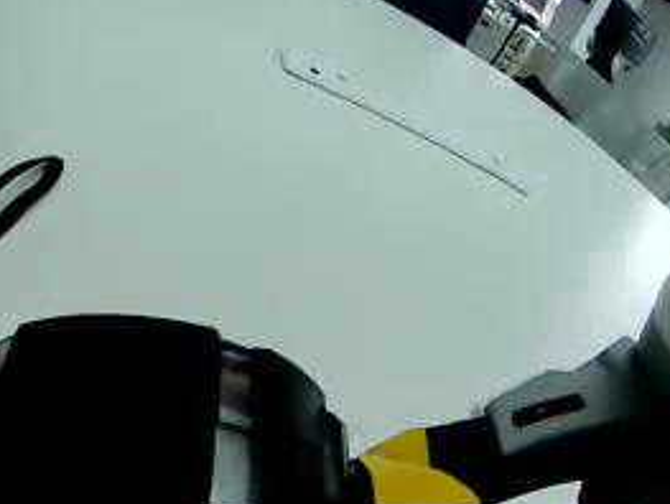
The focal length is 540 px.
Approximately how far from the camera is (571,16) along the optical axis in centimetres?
308.8

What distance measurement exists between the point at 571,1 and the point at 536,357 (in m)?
3.58

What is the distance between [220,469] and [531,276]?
38.1cm

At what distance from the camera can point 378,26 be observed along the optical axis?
0.76 m

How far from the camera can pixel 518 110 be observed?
88.9 cm

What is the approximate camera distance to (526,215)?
50.6cm

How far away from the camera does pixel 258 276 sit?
0.782 ft

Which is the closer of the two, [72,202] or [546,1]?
[72,202]

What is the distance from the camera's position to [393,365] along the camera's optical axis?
0.25 meters

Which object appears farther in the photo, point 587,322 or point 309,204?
point 587,322

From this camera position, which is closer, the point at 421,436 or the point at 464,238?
the point at 421,436

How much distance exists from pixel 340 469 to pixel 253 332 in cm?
12.3

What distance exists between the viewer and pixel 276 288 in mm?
239

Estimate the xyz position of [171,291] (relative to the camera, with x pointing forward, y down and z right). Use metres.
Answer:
(0.203, 0.016, -0.064)

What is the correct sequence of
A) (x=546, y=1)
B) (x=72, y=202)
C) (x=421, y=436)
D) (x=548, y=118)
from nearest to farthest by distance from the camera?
(x=421, y=436)
(x=72, y=202)
(x=548, y=118)
(x=546, y=1)

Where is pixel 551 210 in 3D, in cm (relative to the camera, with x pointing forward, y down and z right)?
(57.3, -4.2, 25.0)

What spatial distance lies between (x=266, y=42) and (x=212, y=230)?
286 millimetres

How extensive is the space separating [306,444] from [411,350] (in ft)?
0.59

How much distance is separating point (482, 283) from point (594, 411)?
7.81 inches

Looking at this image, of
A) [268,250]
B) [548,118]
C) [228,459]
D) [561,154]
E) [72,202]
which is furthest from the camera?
[548,118]

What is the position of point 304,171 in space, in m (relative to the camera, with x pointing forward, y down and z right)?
(0.324, -0.048, -0.018)

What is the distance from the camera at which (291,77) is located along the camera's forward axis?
427 millimetres

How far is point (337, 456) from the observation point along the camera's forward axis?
0.313ft
